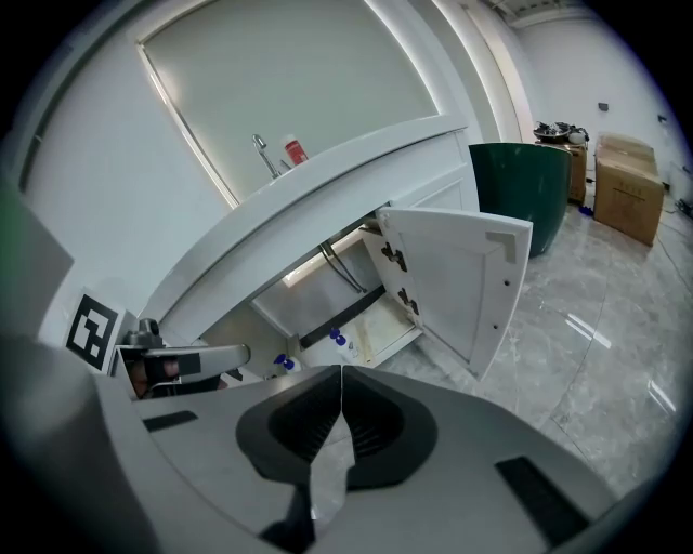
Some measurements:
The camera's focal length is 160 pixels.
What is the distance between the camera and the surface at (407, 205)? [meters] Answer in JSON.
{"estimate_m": 0.333}
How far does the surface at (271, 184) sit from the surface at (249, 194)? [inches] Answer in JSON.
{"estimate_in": 25.5}
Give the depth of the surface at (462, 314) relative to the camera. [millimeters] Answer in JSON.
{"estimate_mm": 283}
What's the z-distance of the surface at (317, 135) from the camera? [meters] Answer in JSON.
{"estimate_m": 0.667}
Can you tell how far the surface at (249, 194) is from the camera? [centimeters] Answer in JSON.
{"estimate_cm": 69.1}
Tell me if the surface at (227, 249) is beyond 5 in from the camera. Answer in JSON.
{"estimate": true}
